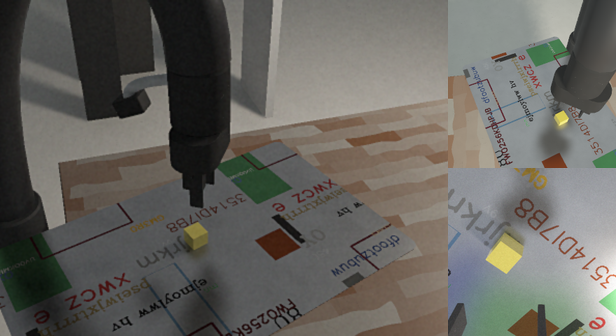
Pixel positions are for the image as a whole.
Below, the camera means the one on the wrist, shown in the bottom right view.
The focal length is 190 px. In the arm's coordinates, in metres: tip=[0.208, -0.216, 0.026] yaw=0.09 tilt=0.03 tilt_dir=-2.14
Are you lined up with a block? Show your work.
Block: pixel (505, 253)
Going straight down, the gripper lands at: (513, 266)
Offset right in the image ≈ -0.006 m
Offset up in the image ≈ 0.013 m
Image right, in the arm's axes = (cos(yaw), sin(yaw)) = (cos(0.09), sin(0.09)) = (0.996, 0.090)
Image up, in the arm's axes = (-sin(yaw), cos(yaw)) = (-0.090, 0.996)
Move = offset right × image right + offset up × image up = -0.006 × (0.996, 0.090) + 0.013 × (-0.090, 0.996) = (-0.007, 0.012) m
Goal = tip + move = (0.208, -0.216) + (-0.007, 0.012) = (0.201, -0.204) m
Length of the move = √((-0.007)² + 0.012²) = 0.014 m
Lined up (within 0.02 m)? 0.014 < 0.02, so yes
